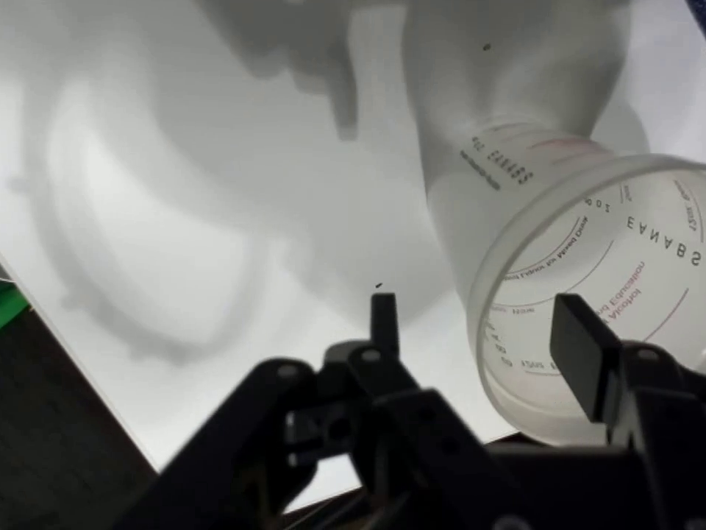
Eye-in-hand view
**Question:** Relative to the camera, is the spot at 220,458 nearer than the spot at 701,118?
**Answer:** yes

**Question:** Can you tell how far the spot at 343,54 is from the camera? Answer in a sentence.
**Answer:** Looking through the camera, the spot at 343,54 is about 21.9 cm away.

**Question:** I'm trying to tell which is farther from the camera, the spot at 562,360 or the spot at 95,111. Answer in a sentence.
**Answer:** Of the spot at 562,360 and the spot at 95,111, the more remote from the camera is the spot at 95,111.

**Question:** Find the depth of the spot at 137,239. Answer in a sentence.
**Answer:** The spot at 137,239 lies at roughly 24.4 cm from the camera.

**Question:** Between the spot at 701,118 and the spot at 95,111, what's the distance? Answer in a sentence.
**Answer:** The 3D distance between the spot at 701,118 and the spot at 95,111 comes to 27.2 cm.

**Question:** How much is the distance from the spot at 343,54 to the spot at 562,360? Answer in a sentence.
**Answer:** Measured in 3D, the distance from the spot at 343,54 to the spot at 562,360 is 14.5 cm.

